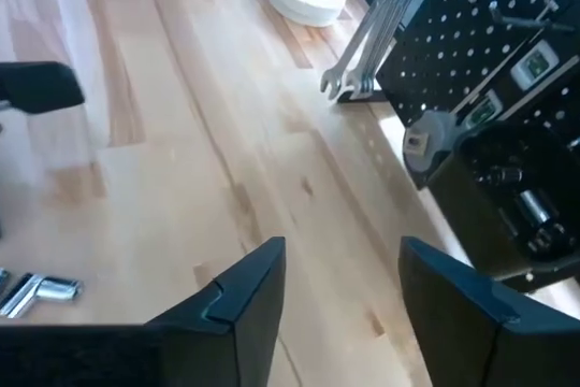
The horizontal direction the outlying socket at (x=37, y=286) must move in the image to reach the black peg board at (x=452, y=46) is right.
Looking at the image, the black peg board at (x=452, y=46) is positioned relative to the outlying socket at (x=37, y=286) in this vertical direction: up.
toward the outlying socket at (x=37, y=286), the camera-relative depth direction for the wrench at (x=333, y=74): closer
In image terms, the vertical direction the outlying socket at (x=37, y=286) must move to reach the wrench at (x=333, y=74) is up.
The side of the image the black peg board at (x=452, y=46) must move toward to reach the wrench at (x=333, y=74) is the left.
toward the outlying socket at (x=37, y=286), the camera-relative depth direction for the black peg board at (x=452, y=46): closer
